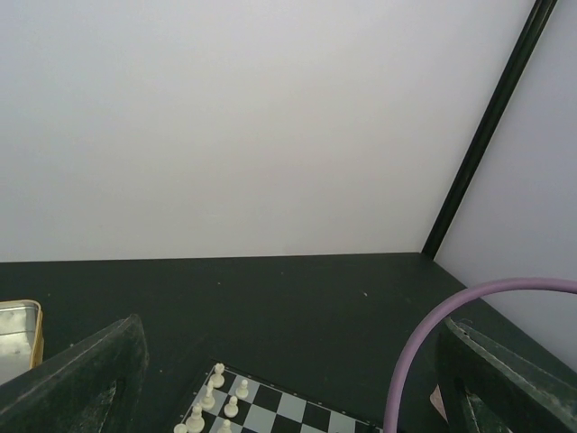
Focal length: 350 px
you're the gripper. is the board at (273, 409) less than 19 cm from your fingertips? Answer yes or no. no
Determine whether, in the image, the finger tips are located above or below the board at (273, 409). above
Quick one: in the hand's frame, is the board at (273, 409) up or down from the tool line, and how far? down 31.9 cm
